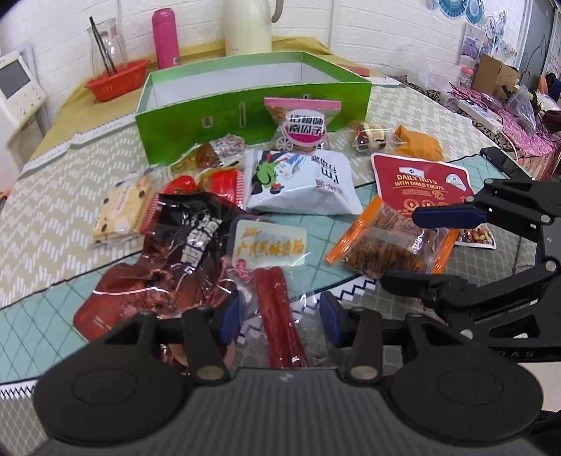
Is it the case that the spot at x=250, y=65 is closer to the camera than the spot at x=160, y=149? True or false?
false
Please report how much more distance separates the camera from the spot at x=299, y=289 than from the spot at x=389, y=417. No need to be exact.
13cm
Need depth of the spot at x=315, y=114 from the camera. No need to be exact.
24cm
What's the additional depth of the spot at x=412, y=185 compared with the spot at x=209, y=419? No need to be exact.
20cm
Not the pixel distance, the real one: how far is the spot at x=299, y=289 from the spot at x=389, y=417? No need to be exact.
13cm
Work out how far the spot at x=315, y=114 is from the spot at x=160, y=149. No need to be exact.
17cm
